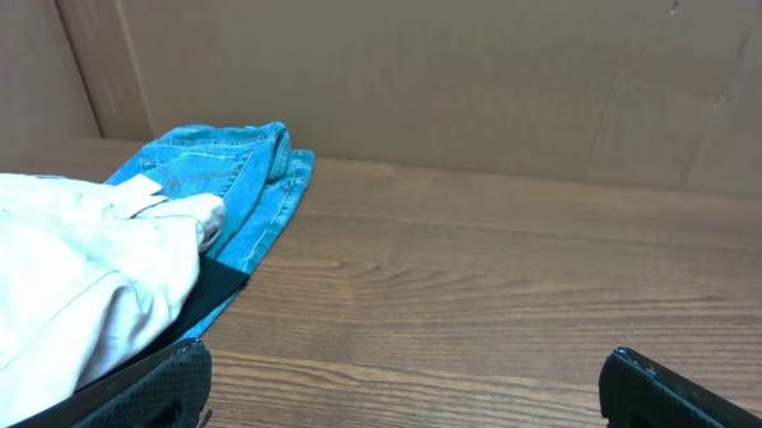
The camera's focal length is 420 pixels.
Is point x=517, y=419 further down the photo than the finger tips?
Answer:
Yes.
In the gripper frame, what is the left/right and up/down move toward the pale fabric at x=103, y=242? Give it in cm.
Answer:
It's 24.4 centimeters left and 9.1 centimeters down in the gripper's frame.
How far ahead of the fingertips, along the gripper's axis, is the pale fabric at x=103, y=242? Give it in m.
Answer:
Estimated 0.214 meters.
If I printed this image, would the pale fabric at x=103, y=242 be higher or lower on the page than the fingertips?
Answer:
In the image, the pale fabric at x=103, y=242 appears higher than the fingertips.
